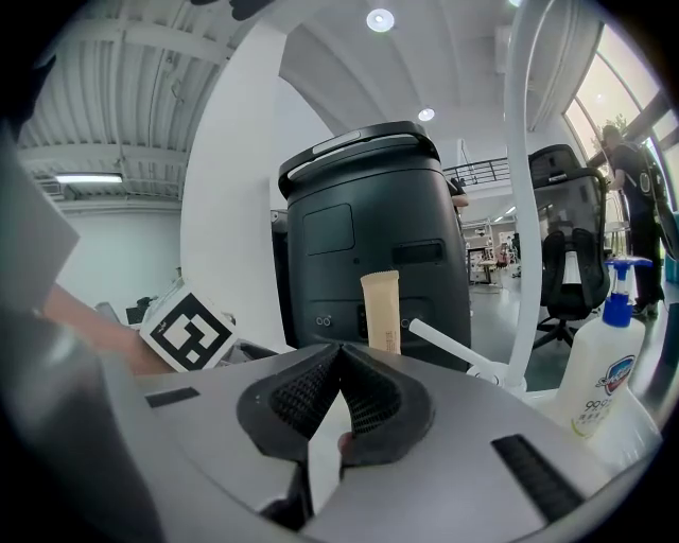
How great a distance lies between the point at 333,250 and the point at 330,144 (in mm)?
278

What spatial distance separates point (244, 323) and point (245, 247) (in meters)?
0.202

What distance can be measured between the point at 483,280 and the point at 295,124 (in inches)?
170.74

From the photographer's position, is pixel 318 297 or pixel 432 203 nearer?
pixel 432 203

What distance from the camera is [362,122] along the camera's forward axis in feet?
13.455

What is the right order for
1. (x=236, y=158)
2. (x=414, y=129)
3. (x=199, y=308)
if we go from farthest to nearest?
(x=236, y=158)
(x=414, y=129)
(x=199, y=308)

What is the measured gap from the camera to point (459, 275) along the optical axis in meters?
0.339

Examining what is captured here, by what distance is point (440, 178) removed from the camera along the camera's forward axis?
0.356 metres

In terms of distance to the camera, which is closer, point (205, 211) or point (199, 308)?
point (199, 308)

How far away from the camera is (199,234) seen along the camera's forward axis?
29.6 cm

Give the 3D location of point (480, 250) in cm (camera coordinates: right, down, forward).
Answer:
(314.9, -38.7, 295.1)

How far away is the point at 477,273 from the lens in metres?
2.980

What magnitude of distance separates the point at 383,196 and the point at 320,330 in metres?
0.405

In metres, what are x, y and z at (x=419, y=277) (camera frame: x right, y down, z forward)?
(0.183, 0.022, 0.350)

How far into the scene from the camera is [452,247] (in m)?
0.337

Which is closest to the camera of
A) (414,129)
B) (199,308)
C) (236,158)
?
(199,308)

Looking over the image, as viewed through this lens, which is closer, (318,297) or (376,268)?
(376,268)

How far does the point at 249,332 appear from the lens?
0.377 m

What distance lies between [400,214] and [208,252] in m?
0.464

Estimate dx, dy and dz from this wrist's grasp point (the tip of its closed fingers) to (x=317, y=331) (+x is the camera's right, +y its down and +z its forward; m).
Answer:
(-0.062, 0.137, 0.350)

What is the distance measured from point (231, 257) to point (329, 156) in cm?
39.1

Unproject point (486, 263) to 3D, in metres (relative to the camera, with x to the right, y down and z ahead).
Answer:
(3.024, -0.090, 2.659)

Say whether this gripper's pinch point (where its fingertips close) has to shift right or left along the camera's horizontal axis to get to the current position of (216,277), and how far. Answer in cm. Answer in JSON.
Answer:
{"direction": "left", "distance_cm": 28.8}

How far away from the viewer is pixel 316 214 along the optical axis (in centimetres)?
44.6

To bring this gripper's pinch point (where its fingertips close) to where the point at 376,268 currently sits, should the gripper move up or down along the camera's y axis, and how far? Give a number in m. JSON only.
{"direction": "up", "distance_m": 0.051}

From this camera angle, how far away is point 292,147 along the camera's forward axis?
4.987ft

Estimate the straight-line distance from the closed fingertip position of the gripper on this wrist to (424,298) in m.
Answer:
0.315
